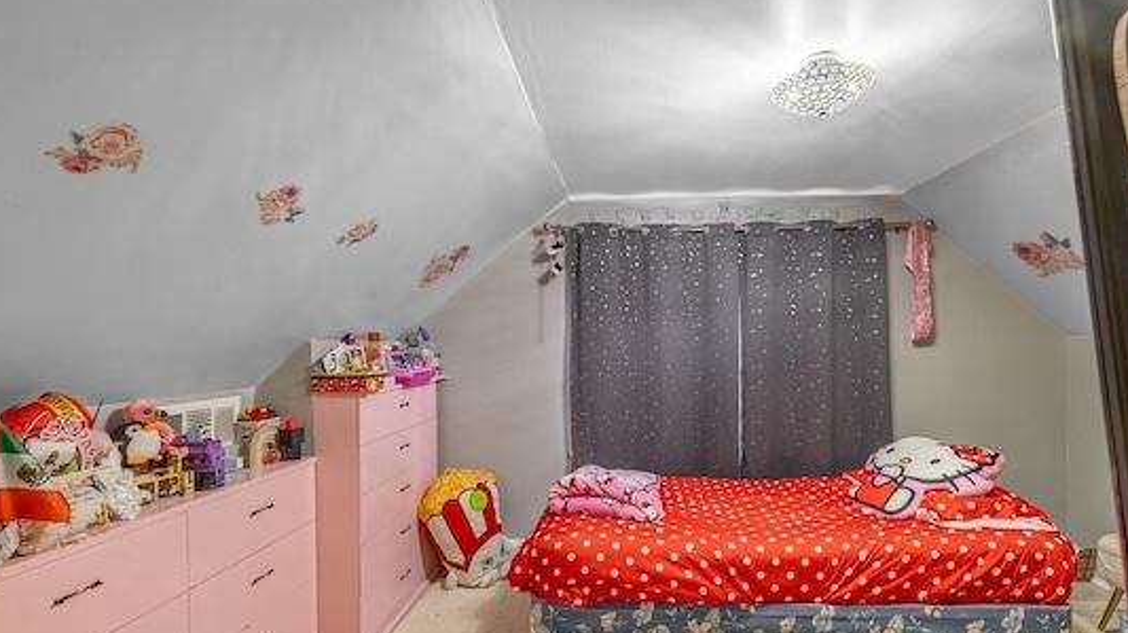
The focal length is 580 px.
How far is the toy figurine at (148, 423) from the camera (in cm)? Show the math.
Edges: (149, 400), (149, 457)
Actual size: about 20.2 cm
Size in the image = 457 - 400 = 57 px
Depth = focal length * actual size / size in the image = 580 * 20.2 / 57 = 205.5 cm
